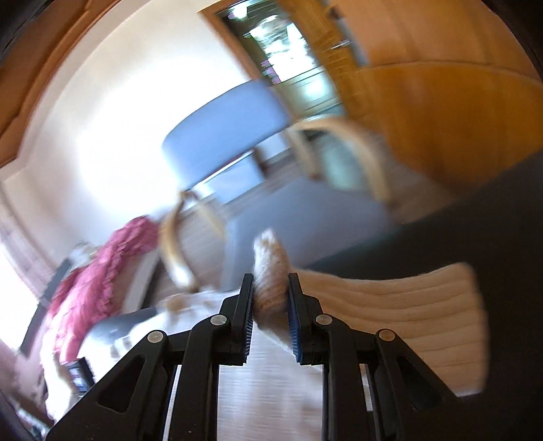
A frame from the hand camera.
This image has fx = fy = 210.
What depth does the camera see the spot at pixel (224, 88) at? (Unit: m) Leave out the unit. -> 1.902
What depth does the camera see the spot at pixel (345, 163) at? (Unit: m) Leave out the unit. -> 1.597
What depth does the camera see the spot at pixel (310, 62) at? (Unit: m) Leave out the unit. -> 2.180
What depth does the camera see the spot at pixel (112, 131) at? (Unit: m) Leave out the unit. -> 1.899
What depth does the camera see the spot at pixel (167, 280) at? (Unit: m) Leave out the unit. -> 1.691
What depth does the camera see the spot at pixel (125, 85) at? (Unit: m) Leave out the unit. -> 1.627
